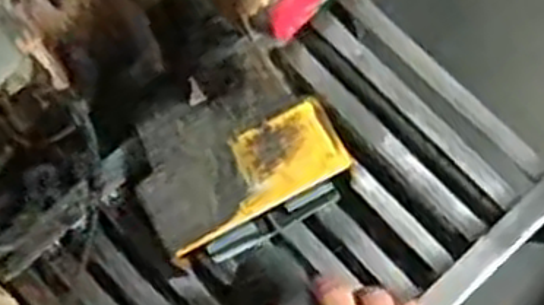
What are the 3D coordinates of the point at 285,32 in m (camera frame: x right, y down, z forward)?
(0.019, -0.152, 1.250)

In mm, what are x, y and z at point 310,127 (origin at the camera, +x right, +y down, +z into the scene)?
(43, -27, 1073)

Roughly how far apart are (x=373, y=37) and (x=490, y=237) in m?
0.300

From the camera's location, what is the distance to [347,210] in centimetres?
119.3

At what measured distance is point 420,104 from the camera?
1.224 meters

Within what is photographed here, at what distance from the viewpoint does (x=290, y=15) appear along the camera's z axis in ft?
4.165

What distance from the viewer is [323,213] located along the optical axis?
1188 mm

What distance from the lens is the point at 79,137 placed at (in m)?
1.271

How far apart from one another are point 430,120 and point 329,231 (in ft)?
0.635

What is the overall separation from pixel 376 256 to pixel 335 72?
0.805ft

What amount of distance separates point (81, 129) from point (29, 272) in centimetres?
19.6

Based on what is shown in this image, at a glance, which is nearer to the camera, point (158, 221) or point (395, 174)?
point (158, 221)

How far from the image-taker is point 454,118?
1218 millimetres

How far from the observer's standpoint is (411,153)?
1216 millimetres

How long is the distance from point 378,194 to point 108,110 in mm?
350

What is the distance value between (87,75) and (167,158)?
7.23 inches

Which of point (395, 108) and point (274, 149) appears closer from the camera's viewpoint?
point (274, 149)

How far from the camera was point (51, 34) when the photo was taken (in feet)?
4.015

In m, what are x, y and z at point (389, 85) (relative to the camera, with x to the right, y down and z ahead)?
(0.150, -0.086, 1.233)

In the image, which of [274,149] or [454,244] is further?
[454,244]

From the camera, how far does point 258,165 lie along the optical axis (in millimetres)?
1084
